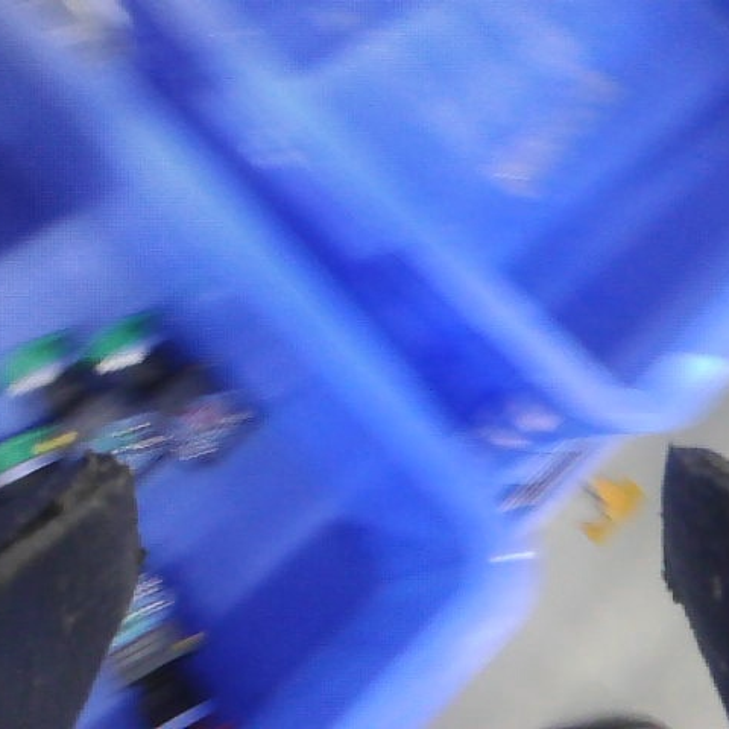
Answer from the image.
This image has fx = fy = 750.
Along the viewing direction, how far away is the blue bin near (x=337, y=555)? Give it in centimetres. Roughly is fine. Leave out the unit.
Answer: 36
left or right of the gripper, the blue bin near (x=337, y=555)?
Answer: left
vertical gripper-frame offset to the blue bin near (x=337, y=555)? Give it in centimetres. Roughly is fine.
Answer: 16 down
